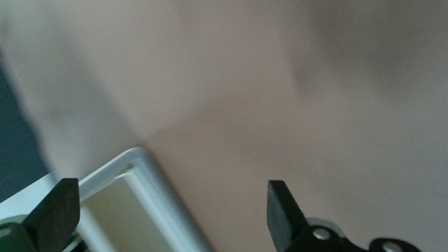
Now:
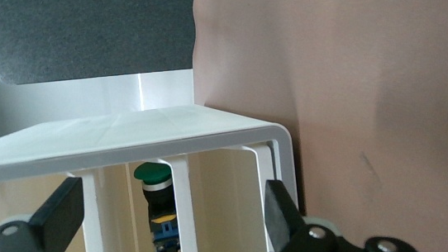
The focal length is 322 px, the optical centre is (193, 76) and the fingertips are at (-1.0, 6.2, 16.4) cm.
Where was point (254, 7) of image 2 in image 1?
[81, 84]
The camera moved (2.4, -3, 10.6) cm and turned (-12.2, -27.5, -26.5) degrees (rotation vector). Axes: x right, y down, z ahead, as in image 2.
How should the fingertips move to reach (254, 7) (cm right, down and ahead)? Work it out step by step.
Match in image 1: (81, 84)
Lens distortion: small
With the camera's turn undone = (81, 84) rotated by (12.2, 27.5, 26.5) degrees = (259, 2)
Parallax in x = 259 - 254 = 5 px, too small to triangulate
Depth by eye ≈ 31.2 cm
Right of the camera = (x - centre x) × depth / focal length = (254 - 193) × 31.2 / 322 = 5.9 cm
Down from the camera = (y - centre y) × depth / focal length = (7 - 76) × 31.2 / 322 = -6.7 cm
From the fingertips = (right, down, depth) - fingertips = (5.9, -6.7, 31.2) - (-1.0, 6.2, 16.4) = (6.9, -12.9, 14.8) cm
Would the fingertips close on that exact spot? no
